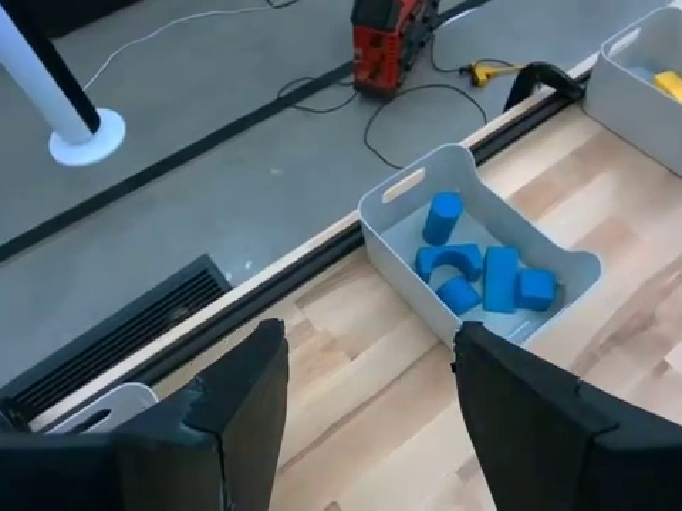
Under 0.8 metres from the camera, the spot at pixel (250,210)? no
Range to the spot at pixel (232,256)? 1.50 metres
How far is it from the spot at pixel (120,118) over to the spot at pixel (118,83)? 0.27 metres
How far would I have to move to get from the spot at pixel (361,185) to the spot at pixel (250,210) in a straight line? 0.39 metres
